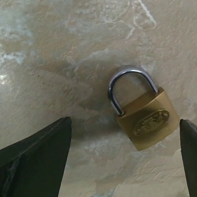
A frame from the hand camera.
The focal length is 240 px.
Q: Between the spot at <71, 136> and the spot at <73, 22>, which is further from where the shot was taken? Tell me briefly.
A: The spot at <71, 136>.
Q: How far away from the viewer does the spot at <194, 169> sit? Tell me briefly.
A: 4.2 in from the camera.
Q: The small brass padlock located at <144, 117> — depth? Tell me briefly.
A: About 5.9 in.
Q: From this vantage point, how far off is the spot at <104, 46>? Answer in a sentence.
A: It's about 5.5 in away.
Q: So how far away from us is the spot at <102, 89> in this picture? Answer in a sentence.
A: It's roughly 6.0 in from the lens.
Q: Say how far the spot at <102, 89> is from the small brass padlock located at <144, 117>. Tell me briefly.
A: Around 1.3 in.
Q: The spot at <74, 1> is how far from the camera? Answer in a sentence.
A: I'd say 5.1 in.
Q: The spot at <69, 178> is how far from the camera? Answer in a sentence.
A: It's about 6.9 in away.
